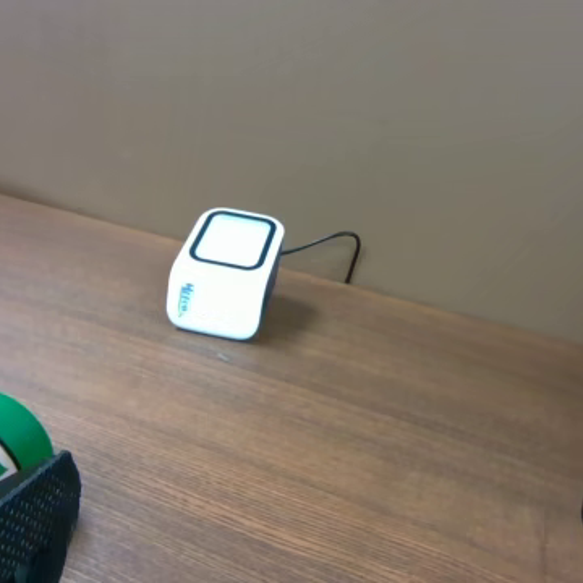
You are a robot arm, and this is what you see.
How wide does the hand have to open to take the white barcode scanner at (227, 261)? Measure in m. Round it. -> I'd estimate 0.09 m.
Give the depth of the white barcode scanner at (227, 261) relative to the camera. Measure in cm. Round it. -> I'd estimate 50 cm.
